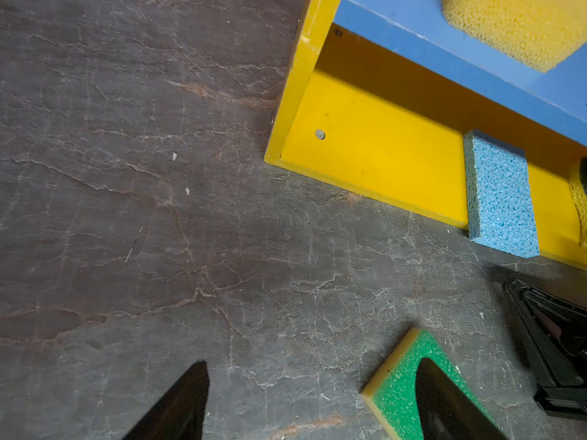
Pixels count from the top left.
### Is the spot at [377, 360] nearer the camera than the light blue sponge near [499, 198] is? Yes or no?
Yes

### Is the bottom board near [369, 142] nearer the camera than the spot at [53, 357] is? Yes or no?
No

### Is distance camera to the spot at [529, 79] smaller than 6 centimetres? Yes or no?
No

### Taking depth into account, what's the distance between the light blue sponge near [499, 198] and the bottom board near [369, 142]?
Approximately 146 millimetres

